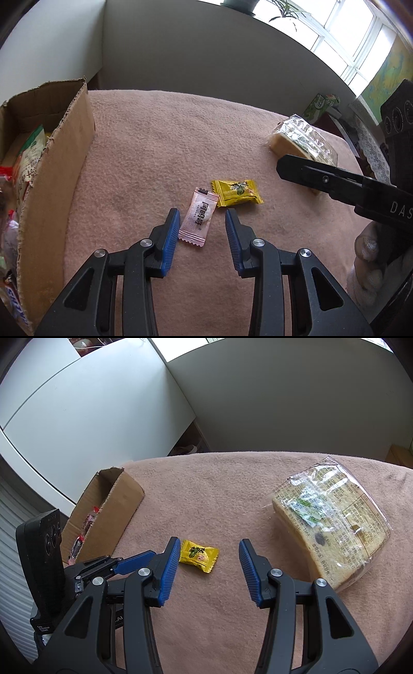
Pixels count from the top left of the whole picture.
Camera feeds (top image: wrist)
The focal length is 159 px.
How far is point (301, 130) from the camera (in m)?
0.192
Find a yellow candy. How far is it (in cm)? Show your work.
Pixel: (236, 193)
Edge pixels: (235, 181), (238, 204)
Apparent size = sqrt((238 - 235)^2 + (204 - 181)^2) = 23 px
Physical size: about 2.2 cm
Depth = focal length * physical size / apparent size = 159 * 2.2 / 23 = 15.2 cm
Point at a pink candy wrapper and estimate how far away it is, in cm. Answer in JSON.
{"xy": [196, 216], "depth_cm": 12.4}
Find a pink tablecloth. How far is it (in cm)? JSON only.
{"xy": [154, 155], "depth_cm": 14.8}
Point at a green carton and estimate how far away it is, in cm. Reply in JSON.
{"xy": [320, 106], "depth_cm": 67.2}
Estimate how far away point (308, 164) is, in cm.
9.3
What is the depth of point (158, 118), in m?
0.176
